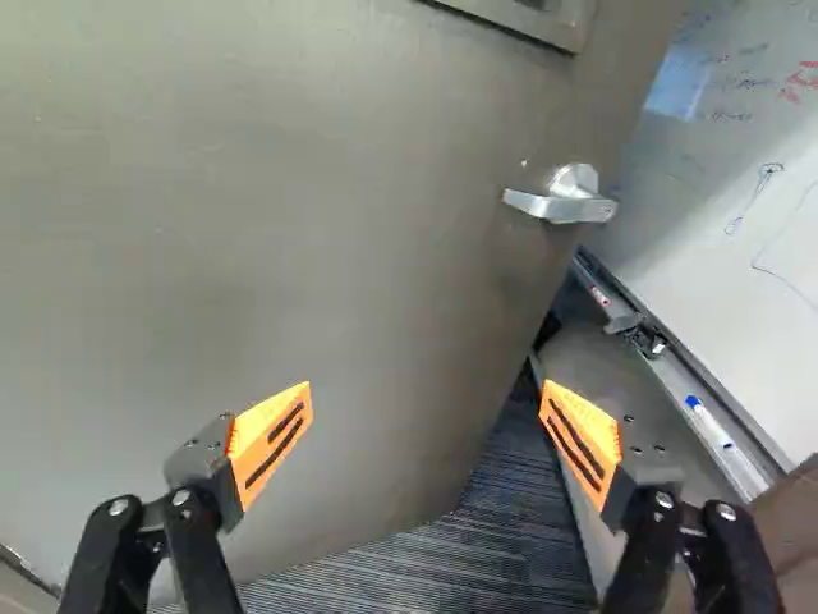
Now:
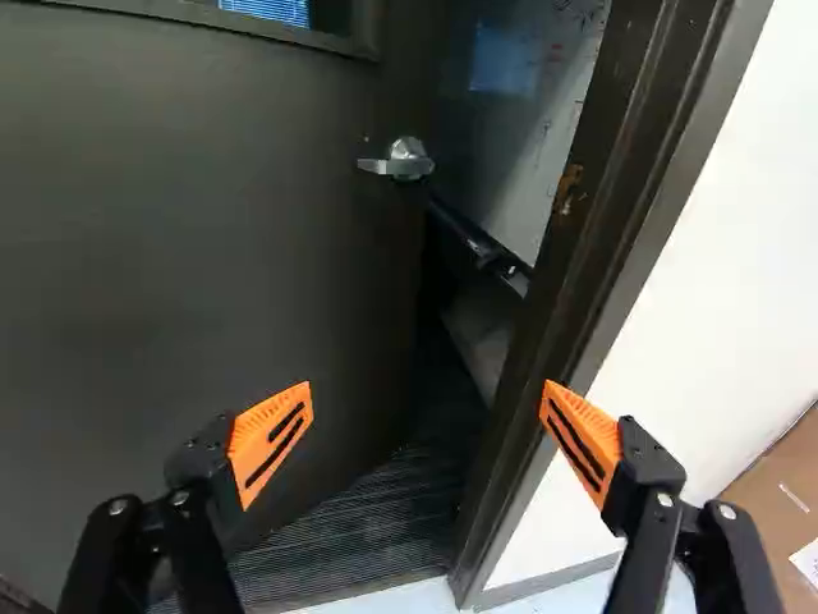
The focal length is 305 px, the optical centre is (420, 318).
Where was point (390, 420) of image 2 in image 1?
[447, 485]
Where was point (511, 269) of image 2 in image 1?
[658, 347]
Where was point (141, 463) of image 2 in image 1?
hidden
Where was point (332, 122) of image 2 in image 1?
[486, 134]
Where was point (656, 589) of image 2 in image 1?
on the gripper
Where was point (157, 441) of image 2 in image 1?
hidden
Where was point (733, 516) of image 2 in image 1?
on the gripper
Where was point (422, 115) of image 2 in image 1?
[610, 137]
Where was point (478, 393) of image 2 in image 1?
[556, 470]
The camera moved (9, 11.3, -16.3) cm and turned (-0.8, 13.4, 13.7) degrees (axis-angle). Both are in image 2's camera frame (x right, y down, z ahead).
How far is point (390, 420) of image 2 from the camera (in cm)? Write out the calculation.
In image 1: (447, 485)
Lens distortion: small
Corrected for the turn = (447, 485) rotated by (0.8, -13.4, -13.7) degrees = (414, 476)
Parallax in y = 476 - 420 = 56 px
Pixels from centre = 476 - 318 = 158 px
Depth = (focal length · move down - pixels from centre · move ahead) / parallax = (305 · 11.3 - 158 · (-16.3)) / 56 = (3446.5 - (-2575.4)) / 56 = 6021.9 / 56 = 107.5 cm
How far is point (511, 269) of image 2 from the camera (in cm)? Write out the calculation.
In image 1: (658, 347)
Lens distortion: small
Corrected for the turn = (658, 347) rotated by (0.8, -13.4, -13.7) degrees = (559, 297)
Parallax in x = 559 - 511 = 48 px
Pixels from centre = 559 - 420 = 139 px
Depth = (focal length · move right - pixels from centre · move ahead) / parallax = (305 · 9 - 139 · (-16.3)) / 48 = (2745 - (-2265.7)) / 48 = 5010.7 / 48 = 104.4 cm
